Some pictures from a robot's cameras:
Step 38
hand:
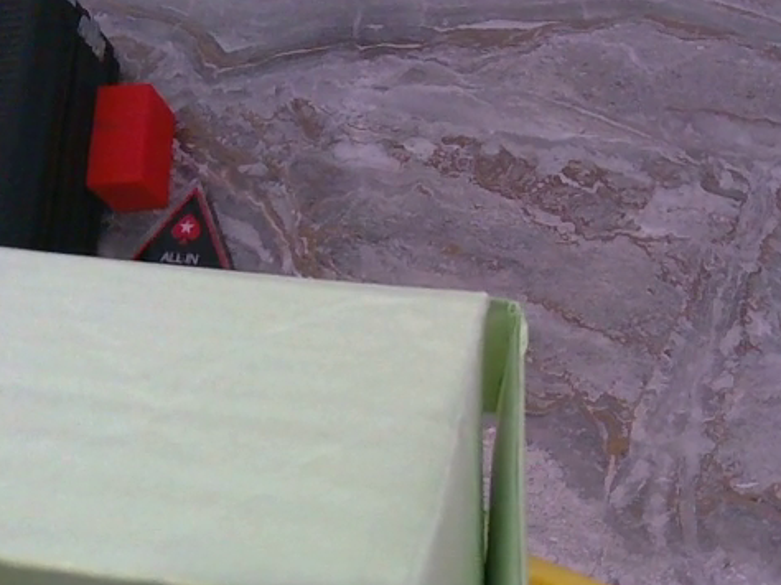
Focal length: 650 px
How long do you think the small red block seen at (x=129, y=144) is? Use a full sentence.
The maximum extent of the small red block seen at (x=129, y=144) is roughly 2.7 inches.

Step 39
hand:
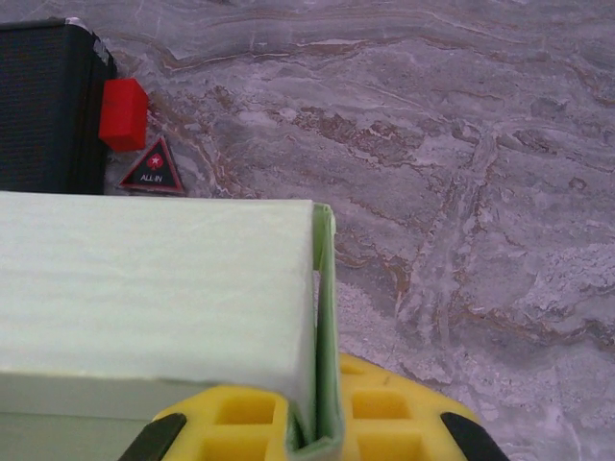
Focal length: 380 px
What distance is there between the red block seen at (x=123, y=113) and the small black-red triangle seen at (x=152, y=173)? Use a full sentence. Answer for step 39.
The estimated distance from the small black-red triangle seen at (x=152, y=173) to the red block seen at (x=123, y=113) is 2.3 inches.

